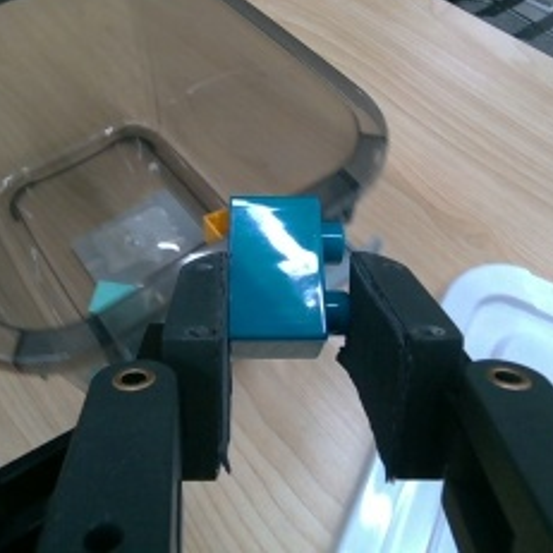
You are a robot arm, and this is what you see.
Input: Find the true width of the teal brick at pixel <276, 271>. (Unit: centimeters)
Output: about 2 centimeters
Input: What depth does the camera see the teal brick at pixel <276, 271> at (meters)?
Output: about 0.10 meters
